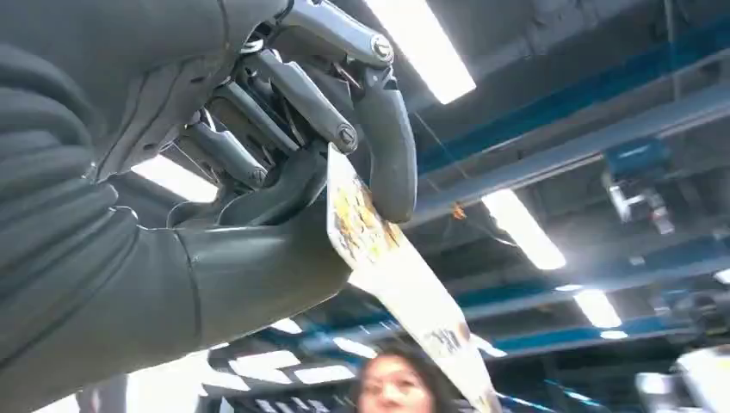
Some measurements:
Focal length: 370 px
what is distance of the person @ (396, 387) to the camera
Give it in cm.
73 cm

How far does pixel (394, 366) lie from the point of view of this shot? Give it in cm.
76 cm

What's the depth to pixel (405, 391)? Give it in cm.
73 cm

